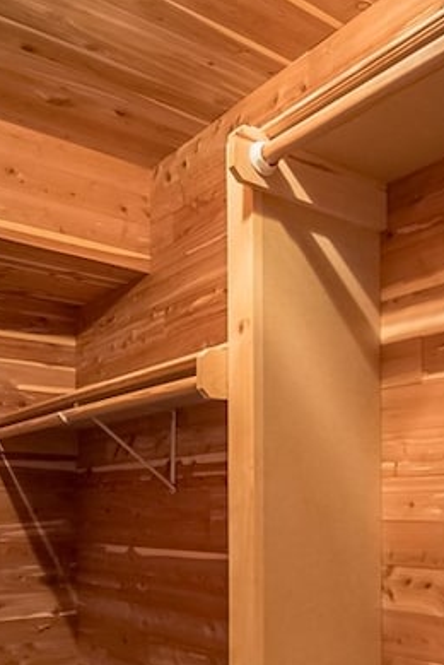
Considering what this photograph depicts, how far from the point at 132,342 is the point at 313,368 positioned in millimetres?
1074

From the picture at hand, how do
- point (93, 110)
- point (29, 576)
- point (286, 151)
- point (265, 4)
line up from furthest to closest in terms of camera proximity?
point (29, 576) > point (93, 110) > point (265, 4) > point (286, 151)

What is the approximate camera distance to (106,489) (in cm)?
250

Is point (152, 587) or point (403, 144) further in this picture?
point (152, 587)

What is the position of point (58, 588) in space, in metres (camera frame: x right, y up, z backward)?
(-0.60, -0.95, -2.59)

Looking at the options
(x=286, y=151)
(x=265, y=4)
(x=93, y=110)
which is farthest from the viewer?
(x=93, y=110)

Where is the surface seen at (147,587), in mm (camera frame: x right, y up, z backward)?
(-240, -800, -2178)

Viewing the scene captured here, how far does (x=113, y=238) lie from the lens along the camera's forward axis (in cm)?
231

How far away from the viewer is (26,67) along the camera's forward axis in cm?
195

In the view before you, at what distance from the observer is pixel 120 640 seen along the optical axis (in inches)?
90.0

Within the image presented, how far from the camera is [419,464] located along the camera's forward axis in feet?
4.53

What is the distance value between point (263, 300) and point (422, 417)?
39 centimetres

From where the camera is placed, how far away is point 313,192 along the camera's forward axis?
1.47 meters

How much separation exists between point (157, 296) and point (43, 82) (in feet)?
1.97

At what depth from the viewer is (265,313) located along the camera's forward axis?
1374 millimetres

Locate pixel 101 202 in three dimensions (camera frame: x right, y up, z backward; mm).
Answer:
(-335, 347, -2317)

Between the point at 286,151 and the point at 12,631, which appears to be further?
the point at 12,631

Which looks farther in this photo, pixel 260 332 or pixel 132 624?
pixel 132 624

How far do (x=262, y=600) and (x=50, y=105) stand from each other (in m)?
1.44

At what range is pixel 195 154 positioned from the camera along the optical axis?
7.21 ft

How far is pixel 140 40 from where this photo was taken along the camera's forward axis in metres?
1.79

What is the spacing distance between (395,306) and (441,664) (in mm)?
740

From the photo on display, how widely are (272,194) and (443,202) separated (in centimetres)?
34
